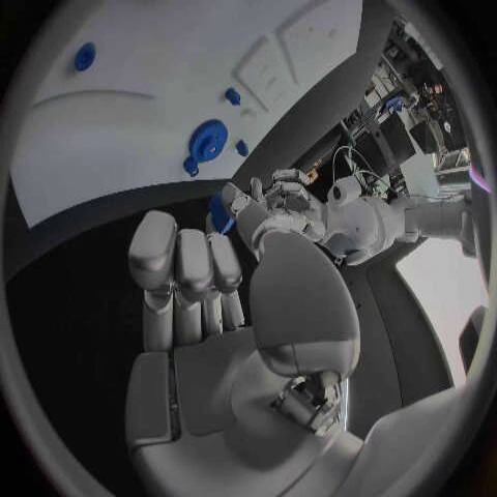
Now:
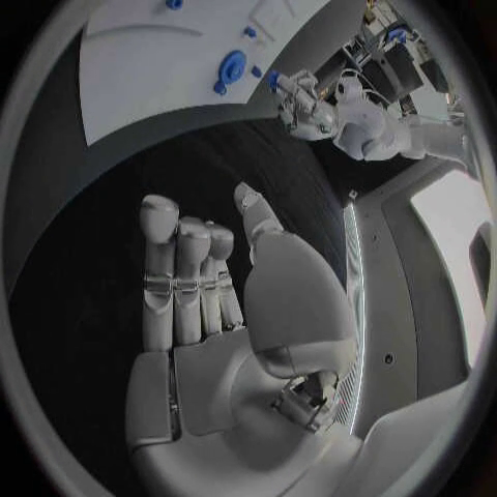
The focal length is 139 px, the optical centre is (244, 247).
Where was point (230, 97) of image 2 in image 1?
[206, 177]
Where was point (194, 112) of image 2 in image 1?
[159, 190]
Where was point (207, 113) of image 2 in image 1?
[179, 190]
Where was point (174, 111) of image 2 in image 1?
[131, 190]
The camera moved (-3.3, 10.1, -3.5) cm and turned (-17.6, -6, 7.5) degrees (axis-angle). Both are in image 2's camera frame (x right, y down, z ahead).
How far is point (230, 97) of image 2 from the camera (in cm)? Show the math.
Same point in image 1: (206, 177)
Lens distortion: too large to triangulate
Estimated depth ~ 25.7 cm
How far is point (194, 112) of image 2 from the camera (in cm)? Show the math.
Same point in image 1: (159, 190)
Lens distortion: too large to triangulate
Estimated depth ~ 22.0 cm
